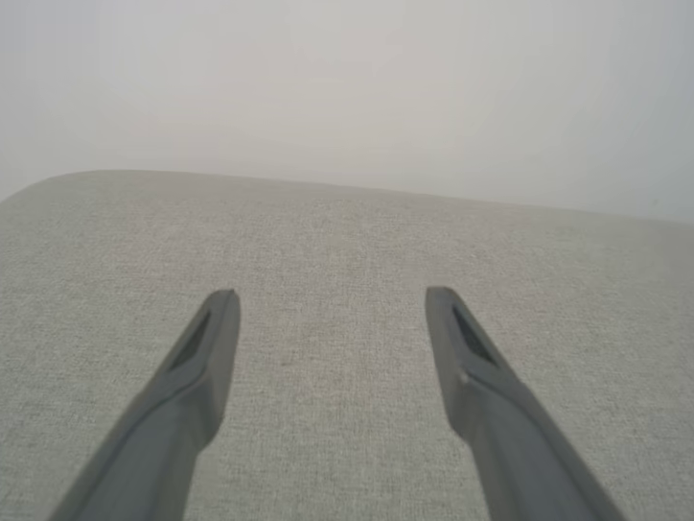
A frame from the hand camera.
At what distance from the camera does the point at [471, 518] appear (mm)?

215 millimetres

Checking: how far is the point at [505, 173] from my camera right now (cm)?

74.6 centimetres

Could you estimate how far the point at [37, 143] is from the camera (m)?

0.721 metres

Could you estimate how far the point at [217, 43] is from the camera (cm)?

64.8 centimetres

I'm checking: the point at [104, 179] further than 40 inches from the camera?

Nope

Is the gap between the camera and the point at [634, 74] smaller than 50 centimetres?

Nope

